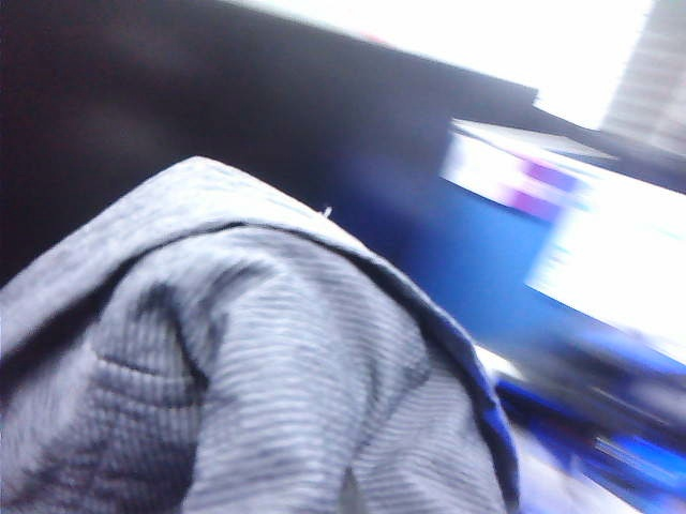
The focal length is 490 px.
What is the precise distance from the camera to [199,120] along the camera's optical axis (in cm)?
39.3

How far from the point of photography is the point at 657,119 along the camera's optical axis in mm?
1632

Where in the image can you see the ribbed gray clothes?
(248, 375)

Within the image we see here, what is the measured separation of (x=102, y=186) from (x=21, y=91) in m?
0.083

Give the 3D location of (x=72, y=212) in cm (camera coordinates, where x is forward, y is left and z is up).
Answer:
(36.6, 20.9, 3.4)

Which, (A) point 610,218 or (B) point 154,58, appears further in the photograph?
(A) point 610,218

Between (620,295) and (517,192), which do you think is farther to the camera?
(517,192)

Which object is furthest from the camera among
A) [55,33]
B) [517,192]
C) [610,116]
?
[610,116]

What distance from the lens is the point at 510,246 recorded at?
2.650 ft

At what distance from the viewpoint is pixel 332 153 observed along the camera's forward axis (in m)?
0.502

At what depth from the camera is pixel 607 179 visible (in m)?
0.728

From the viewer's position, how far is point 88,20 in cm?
31.4

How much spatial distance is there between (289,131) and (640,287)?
0.531m

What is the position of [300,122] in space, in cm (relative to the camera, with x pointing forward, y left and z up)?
(45.5, 4.8, 12.7)

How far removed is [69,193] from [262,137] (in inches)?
6.33

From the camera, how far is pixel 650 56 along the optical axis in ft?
5.346

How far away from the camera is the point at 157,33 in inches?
13.54

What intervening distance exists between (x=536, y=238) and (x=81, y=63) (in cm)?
66.2
